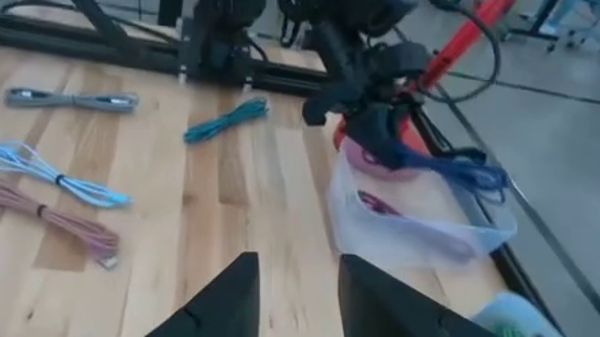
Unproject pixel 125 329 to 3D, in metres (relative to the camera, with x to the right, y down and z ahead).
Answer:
(-0.154, 0.142, 0.364)

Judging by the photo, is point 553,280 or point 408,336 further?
point 553,280

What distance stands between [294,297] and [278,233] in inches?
3.48

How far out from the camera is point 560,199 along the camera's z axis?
272.3 cm

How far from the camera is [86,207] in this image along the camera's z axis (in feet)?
1.495

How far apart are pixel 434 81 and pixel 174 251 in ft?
1.460

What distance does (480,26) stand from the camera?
0.626m

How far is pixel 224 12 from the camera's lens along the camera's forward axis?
652 mm

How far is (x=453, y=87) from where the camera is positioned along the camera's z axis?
358.4cm

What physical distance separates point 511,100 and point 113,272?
386.1 cm

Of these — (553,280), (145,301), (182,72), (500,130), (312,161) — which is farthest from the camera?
(500,130)

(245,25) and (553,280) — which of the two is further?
(553,280)

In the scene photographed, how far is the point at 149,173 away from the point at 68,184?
96 mm

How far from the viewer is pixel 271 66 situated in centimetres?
80.3

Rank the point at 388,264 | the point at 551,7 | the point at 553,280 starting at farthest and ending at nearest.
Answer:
1. the point at 551,7
2. the point at 553,280
3. the point at 388,264

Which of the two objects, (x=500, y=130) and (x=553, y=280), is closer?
(x=553, y=280)

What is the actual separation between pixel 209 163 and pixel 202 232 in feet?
0.406

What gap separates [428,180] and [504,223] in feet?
0.518

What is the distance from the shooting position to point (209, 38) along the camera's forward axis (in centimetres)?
69.7

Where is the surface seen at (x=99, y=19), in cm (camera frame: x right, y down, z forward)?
(-30.5, -22.6, 65.0)

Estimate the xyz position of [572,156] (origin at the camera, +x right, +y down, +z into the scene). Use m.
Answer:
(1.880, -0.077, 3.232)

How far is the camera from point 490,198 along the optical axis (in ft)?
1.879

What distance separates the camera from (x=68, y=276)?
0.385 metres
